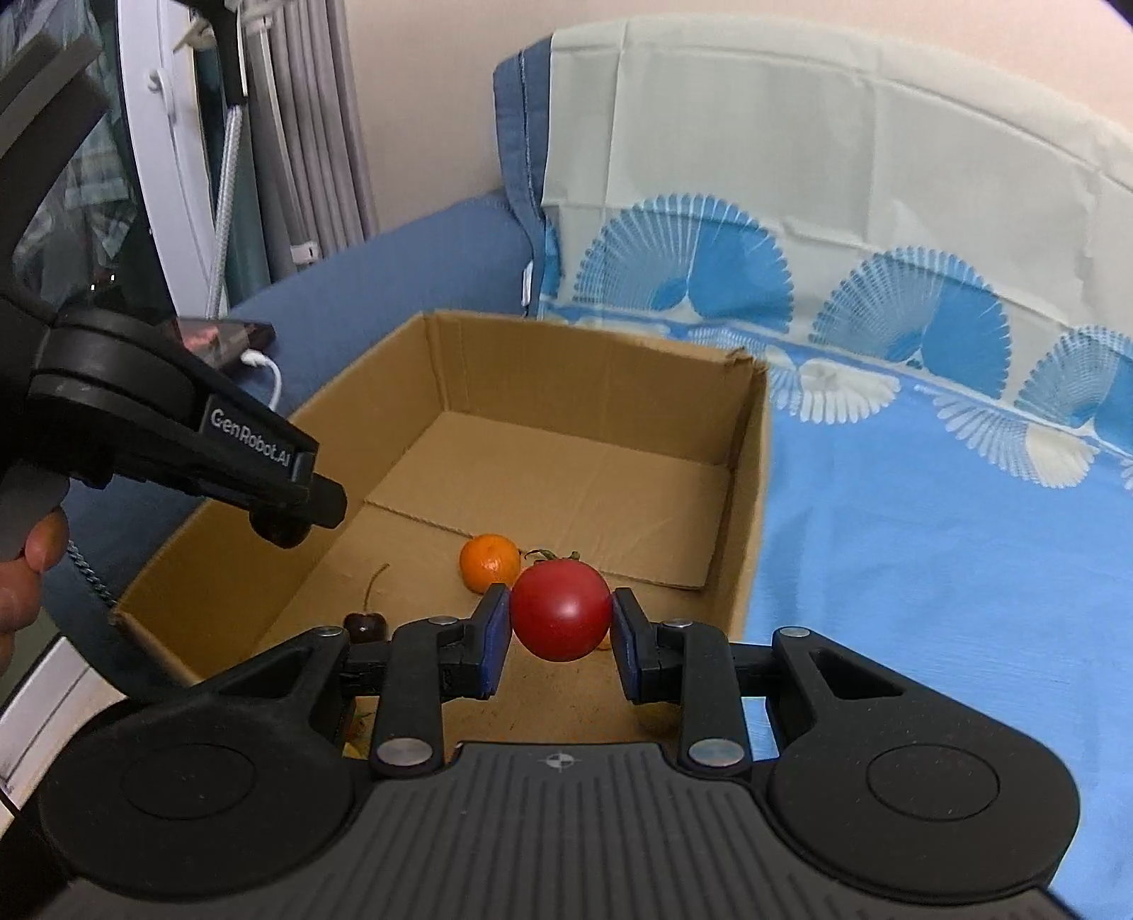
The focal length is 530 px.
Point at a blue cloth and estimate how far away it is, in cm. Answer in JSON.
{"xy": [466, 257], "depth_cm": 52.7}
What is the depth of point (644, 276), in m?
0.602
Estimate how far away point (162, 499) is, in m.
0.251
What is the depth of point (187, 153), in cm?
67.8
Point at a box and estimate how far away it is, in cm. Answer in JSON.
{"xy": [615, 449], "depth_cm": 42.9}
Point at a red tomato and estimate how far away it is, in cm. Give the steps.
Position in the image: (560, 601)
Opposite edges: (560, 558), (560, 661)
Span in pixels = 661 − 558 = 103 px
Real span ≈ 2.7 cm
Depth = focal length × real span / span in pixels = 530 × 2.7 / 103 = 13.9 cm
